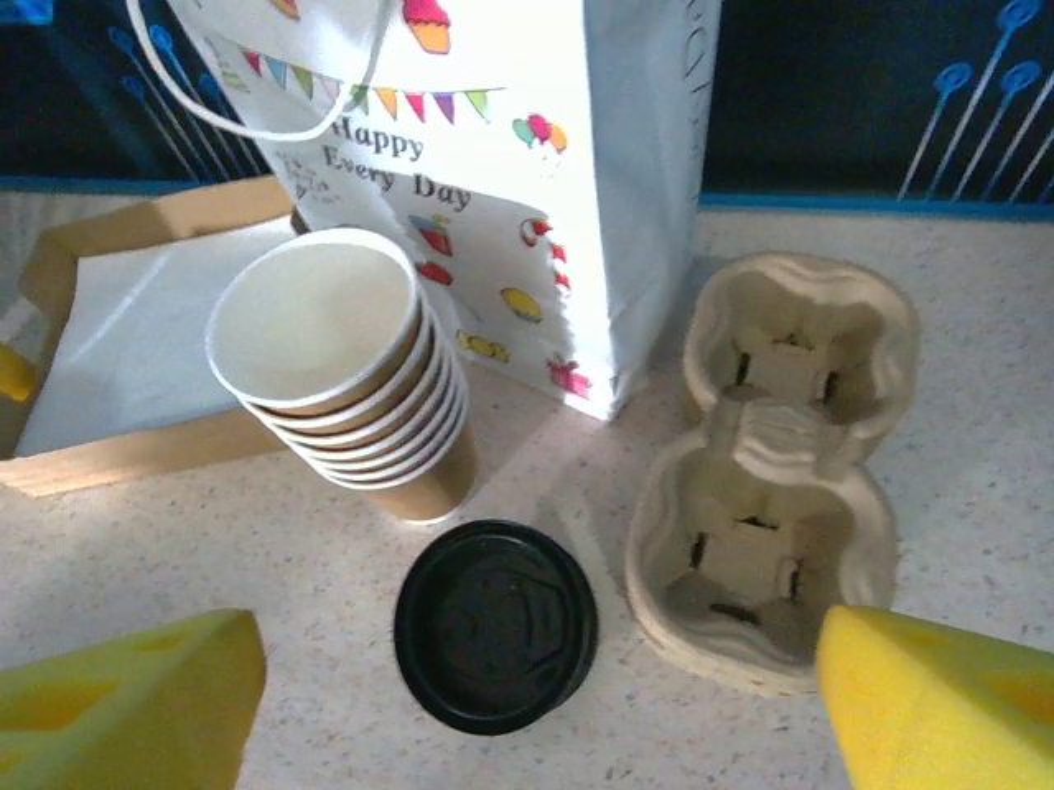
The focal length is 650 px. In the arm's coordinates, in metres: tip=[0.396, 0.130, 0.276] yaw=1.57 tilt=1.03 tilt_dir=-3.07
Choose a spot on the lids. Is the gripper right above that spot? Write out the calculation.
Lids: pixel (494, 624)
Going straight down, the gripper lands at: (605, 761)
Error right in the picture ≈ -0.046 m
Error up in the picture ≈ 0.054 m
Picture right, in the arm's axes = (cos(yaw), sin(yaw)) = (cos(1.57), sin(1.57)) = (0.001, 1.000)
Picture up, in the arm's axes = (-sin(yaw), cos(yaw)) = (-1.000, 0.001)
Move = error right × picture right + error up × picture up = -0.046 × (0.001, 1.000) + 0.054 × (-1.000, 0.001) = (-0.054, -0.046) m
Target = tip + move = (0.396, 0.130) + (-0.054, -0.046) = (0.342, 0.084) m
Length of the move = √((-0.054)² + (-0.046)²) = 0.071 m
Lined up (within 0.02 m)? 0.071 ≥ 0.02, so no
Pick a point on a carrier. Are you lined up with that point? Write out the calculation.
Carrier: pixel (776, 492)
Going straight down, the gripper lands at: (605, 761)
Error right in the picture ≈ 0.089 m
Error up in the picture ≈ 0.104 m
Picture right, in the arm's axes = (cos(yaw), sin(yaw)) = (cos(1.57), sin(1.57)) = (0.001, 1.000)
Picture up, in the arm's axes = (-sin(yaw), cos(yaw)) = (-1.000, 0.001)
Move = error right × picture right + error up × picture up = 0.089 × (0.001, 1.000) + 0.104 × (-1.000, 0.001) = (-0.104, 0.089) m
Target = tip + move = (0.396, 0.130) + (-0.104, 0.089) = (0.292, 0.219) m
Length of the move = √((-0.104)² + 0.089²) = 0.137 m
Lined up (within 0.02 m)? 0.137 ≥ 0.02, so no
